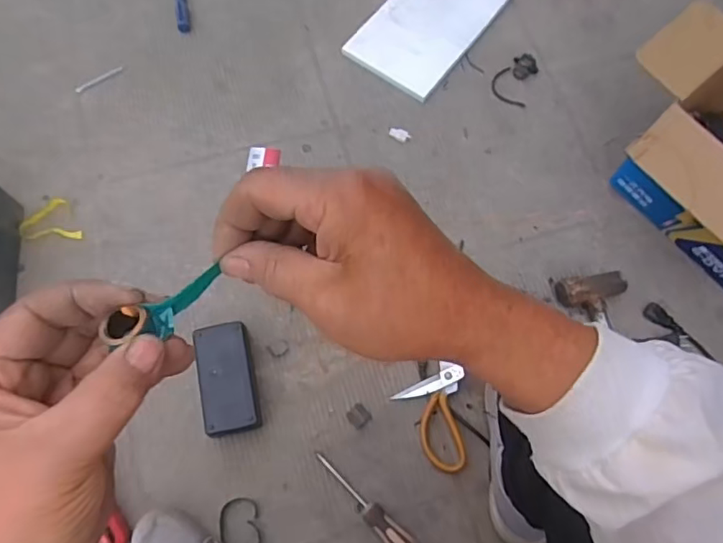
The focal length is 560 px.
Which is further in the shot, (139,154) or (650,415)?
(139,154)

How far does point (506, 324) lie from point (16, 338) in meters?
0.195

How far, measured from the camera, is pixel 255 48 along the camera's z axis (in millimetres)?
989

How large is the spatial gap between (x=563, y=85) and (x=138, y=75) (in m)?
0.748

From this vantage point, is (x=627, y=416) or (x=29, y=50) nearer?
(x=627, y=416)

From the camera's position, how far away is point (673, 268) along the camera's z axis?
0.856 meters

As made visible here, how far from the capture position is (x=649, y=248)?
34.00 inches

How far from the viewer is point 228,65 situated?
0.978 meters

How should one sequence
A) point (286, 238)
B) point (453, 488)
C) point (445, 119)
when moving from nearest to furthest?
point (286, 238), point (453, 488), point (445, 119)

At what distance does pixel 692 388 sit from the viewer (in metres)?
0.221

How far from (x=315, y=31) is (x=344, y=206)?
88.4 cm

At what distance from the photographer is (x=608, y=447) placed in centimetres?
23.1

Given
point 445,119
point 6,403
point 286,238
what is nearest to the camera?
point 6,403

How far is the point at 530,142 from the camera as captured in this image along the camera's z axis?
3.105 ft

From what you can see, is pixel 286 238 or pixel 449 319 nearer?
pixel 449 319

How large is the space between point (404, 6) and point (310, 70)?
8.73 inches

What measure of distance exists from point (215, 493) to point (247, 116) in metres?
0.591

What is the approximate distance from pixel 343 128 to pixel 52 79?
50.0 centimetres

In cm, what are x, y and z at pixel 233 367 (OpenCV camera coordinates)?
(-16.5, 12.5, 73.0)

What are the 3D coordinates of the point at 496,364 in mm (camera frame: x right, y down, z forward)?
(56, 39, 229)

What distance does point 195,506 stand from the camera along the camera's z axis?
2.358ft

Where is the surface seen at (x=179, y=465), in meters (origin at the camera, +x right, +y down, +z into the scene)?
(-0.237, 0.254, 0.737)

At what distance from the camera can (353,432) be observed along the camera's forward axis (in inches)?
29.78
